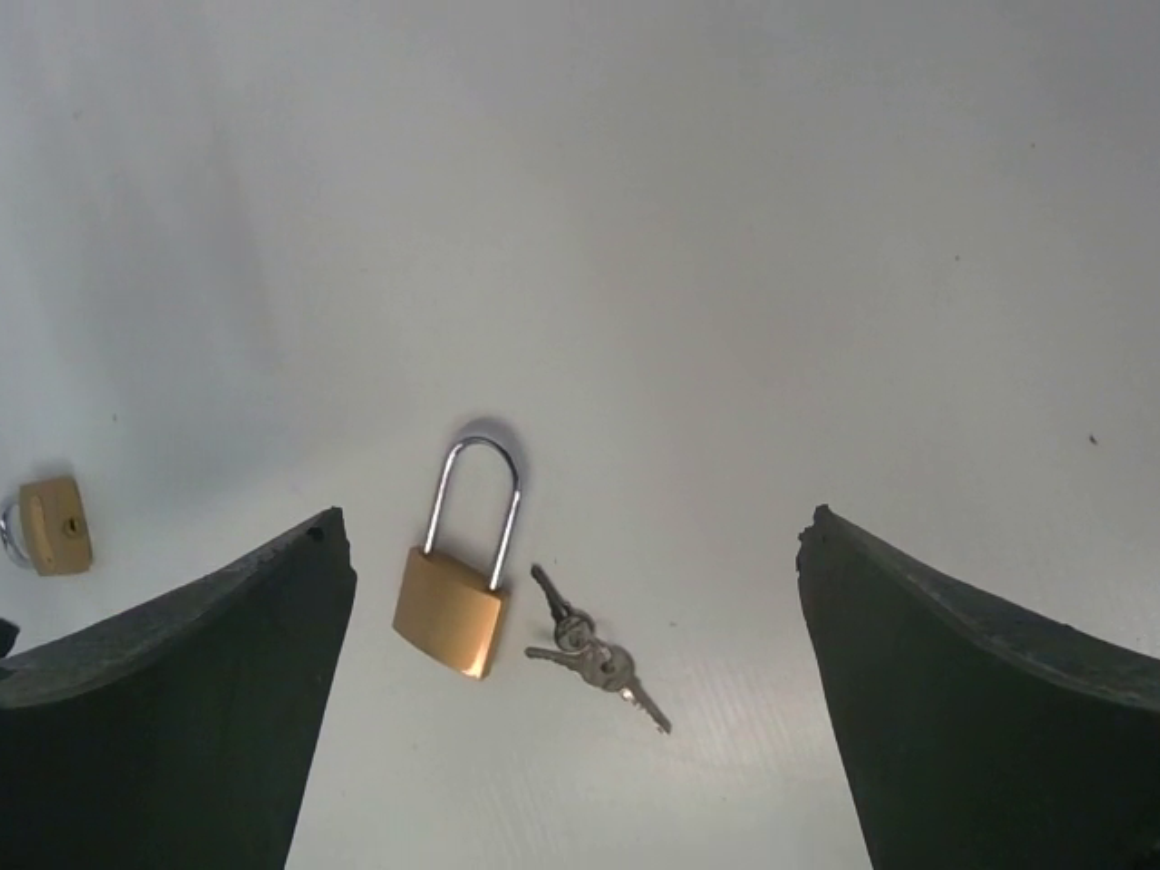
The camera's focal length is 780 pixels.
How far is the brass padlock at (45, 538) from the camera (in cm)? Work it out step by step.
Real size ≈ 6.6 cm
Endpoints: (33, 482), (54, 576)
Apparent size = √((54 − 33)² + (576 − 482)²) = 96 px
Depth = focal length × real size ÷ apparent size = 780 × 6.6 ÷ 96 = 53.6 cm
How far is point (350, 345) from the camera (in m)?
0.397
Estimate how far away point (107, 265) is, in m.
0.485
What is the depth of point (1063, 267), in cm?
24.9
